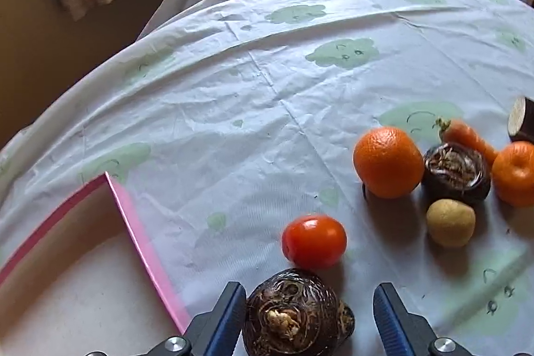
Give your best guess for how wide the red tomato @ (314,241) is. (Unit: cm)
Roughly 3.0 cm.
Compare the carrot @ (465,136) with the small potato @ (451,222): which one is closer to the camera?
The small potato.
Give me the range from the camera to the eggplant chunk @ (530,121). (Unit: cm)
Roughly 15.3 cm.
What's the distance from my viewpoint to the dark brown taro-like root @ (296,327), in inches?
Roughly 4.2 in.
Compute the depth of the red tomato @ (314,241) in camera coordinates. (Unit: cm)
Roughly 12.7 cm.
